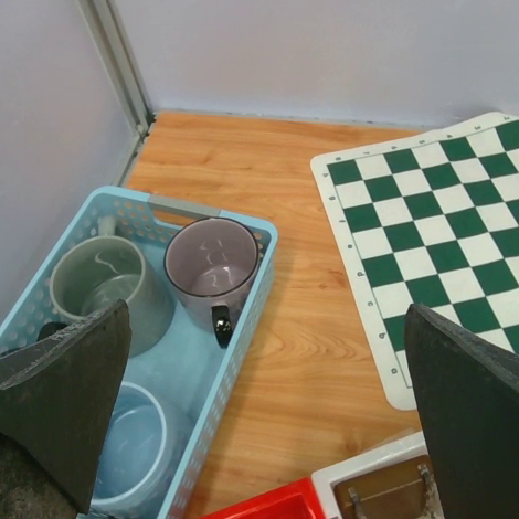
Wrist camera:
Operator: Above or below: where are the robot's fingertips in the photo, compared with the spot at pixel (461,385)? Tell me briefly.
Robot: In the photo, the robot's fingertips are above the spot at pixel (461,385).
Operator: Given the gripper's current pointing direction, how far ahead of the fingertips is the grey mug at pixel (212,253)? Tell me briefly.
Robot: Roughly 23.2 cm ahead of the tips.
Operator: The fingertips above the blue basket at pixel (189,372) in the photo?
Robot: Yes.
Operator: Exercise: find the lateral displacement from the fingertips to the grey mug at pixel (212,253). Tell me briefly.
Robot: About 6.0 cm to the left.
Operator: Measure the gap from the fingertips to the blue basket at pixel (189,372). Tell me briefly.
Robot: I estimate 34.5 cm.
